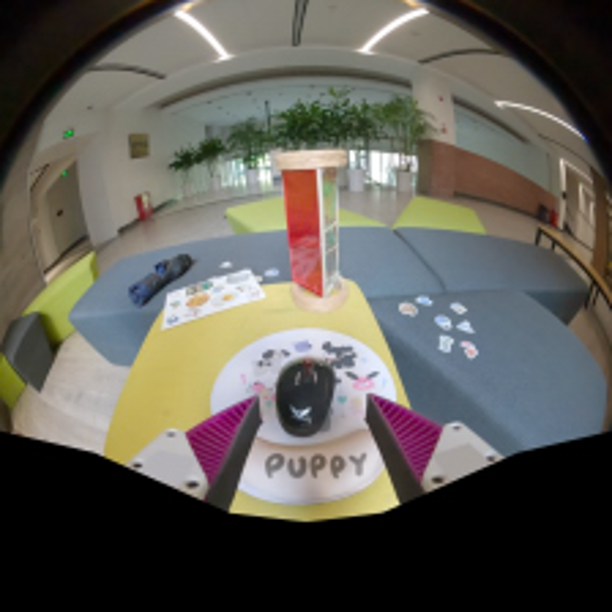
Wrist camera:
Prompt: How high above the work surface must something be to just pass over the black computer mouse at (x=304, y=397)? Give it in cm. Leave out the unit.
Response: 4.1

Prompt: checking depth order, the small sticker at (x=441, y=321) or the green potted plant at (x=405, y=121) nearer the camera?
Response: small sticker

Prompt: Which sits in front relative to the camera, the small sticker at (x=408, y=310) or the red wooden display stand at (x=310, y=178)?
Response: red wooden display stand

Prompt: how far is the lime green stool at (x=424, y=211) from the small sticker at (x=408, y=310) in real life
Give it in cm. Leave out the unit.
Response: 95.4

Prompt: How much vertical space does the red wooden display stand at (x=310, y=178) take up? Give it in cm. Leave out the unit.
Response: 23.8

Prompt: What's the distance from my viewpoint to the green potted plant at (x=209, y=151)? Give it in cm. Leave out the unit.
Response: 467.6

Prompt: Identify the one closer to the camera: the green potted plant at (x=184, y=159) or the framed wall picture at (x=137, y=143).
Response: framed wall picture

